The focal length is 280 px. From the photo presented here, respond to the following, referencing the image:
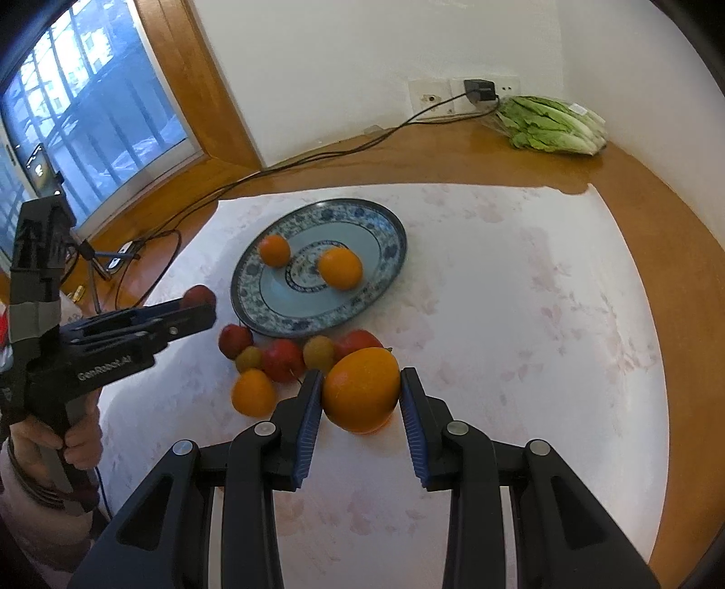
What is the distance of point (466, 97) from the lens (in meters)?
0.438

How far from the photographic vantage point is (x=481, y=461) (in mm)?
59

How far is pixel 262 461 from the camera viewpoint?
0.063 metres

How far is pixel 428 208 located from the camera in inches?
11.38

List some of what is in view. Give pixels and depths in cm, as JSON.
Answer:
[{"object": "orange", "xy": [361, 388], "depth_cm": 9.8}]

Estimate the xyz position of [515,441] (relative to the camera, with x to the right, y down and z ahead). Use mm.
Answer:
(96, 86, 140)

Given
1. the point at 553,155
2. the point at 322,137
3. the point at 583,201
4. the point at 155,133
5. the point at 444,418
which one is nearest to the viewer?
the point at 444,418

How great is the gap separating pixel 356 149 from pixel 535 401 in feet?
1.569

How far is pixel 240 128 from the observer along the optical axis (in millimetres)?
429

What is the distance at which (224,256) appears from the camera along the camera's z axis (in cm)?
32.9

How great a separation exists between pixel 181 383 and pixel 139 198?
0.555 m

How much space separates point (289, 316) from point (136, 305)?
33.1 cm

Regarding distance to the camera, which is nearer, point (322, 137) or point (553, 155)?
point (553, 155)

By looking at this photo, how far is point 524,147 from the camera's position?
351 mm

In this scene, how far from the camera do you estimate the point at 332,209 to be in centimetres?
30.4

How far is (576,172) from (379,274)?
35.3 centimetres

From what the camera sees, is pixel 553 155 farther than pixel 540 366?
Yes

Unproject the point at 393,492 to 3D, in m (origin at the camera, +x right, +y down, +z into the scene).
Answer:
(0.019, 0.116, 0.143)
